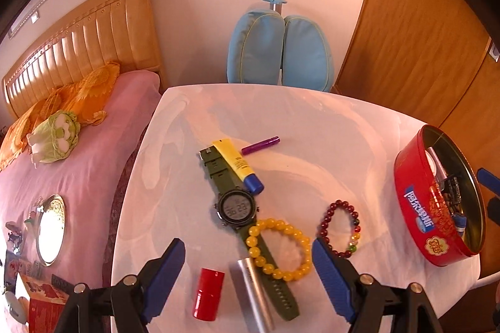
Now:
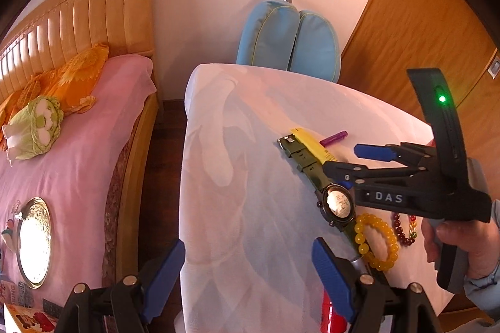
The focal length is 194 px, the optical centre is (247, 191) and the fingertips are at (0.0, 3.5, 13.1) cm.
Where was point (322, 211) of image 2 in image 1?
[217, 212]
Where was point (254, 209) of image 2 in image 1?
[165, 206]
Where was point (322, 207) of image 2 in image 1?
[216, 209]
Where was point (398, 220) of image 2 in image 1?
[325, 229]
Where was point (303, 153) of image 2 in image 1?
[216, 162]
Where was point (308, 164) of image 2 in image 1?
[217, 171]
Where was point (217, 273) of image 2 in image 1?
[133, 249]
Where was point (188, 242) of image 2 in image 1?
[122, 227]
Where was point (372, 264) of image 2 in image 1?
[264, 270]
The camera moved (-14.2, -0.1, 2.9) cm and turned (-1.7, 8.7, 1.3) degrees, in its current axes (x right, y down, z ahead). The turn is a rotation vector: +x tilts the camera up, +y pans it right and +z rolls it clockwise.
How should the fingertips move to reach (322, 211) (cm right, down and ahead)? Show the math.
Same point in image 1: (217, 212)
Lens distortion: small
Corrected for the turn = (217, 212) rotated by (1.7, -8.7, -1.3) degrees = (186, 208)
Disparity in x = 186 - 322 = -136 px
Pixels from centre = 186 - 247 = -61 px
Depth = (focal length * move right - pixels from centre * move ahead) / disparity = (194 * (-14.2) - (-61) * 2.9) / (-136) = (-2754.8 - (-176.9)) / (-136) = -2577.9 / (-136) = 19.0 cm
Right of the camera ≈ 7.8 cm
Down from the camera ≈ 2.0 cm
From the fingertips = (right, down, depth) - fingertips = (7.8, 2.0, 19.0) - (0.0, 3.5, 13.1) = (7.8, -1.5, 5.9) cm
Is that point where the fingertips would close? no
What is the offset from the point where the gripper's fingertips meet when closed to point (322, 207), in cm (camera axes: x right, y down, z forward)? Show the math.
Same point in image 1: (216, 209)
Lens distortion: small
Corrected for the turn = (216, 209) rotated by (1.7, -8.7, -1.3) degrees = (185, 205)
Disparity in x = 185 - 322 = -137 px
Pixels from centre = 185 - 247 = -62 px
Depth = (focal length * move right - pixels from centre * move ahead) / disparity = (194 * (-14.2) - (-62) * 2.9) / (-137) = (-2754.8 - (-179.8)) / (-137) = -2575 / (-137) = 18.8 cm
Right of the camera ≈ 7.7 cm
Down from the camera ≈ 1.7 cm
From the fingertips = (right, down, depth) - fingertips = (7.7, 1.7, 18.8) - (0.0, 3.5, 13.1) = (7.7, -1.8, 5.7) cm
Is that point where the fingertips would close? no
